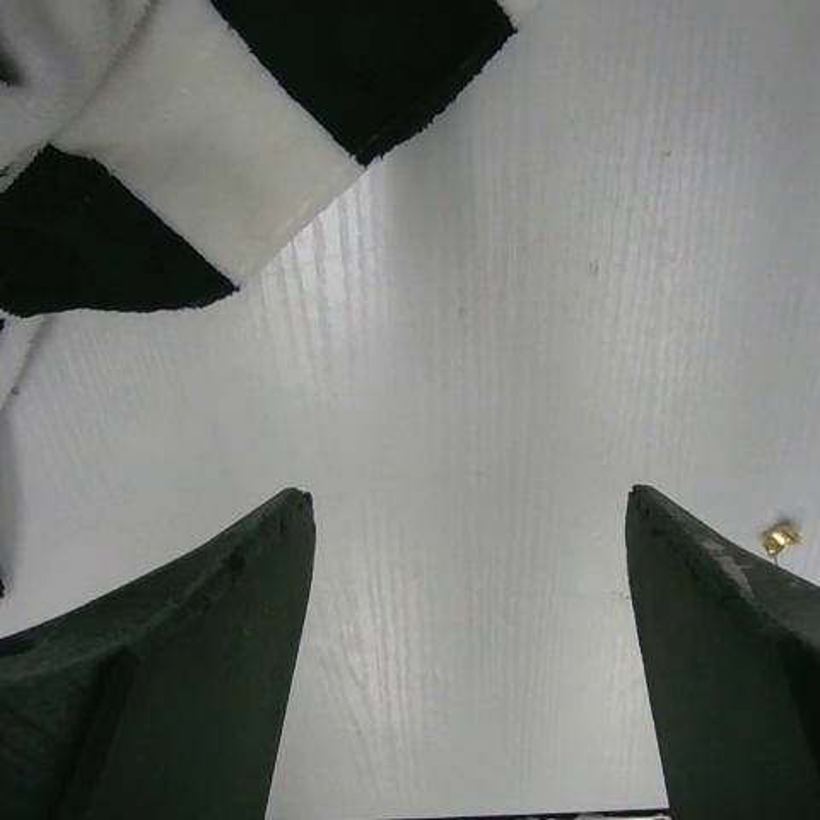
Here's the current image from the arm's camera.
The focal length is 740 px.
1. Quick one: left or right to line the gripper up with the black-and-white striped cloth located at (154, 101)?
Left
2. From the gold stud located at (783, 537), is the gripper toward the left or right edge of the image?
Left
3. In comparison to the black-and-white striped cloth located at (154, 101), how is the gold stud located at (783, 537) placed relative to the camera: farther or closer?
Farther
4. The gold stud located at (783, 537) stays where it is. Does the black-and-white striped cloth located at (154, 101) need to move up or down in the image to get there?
Down
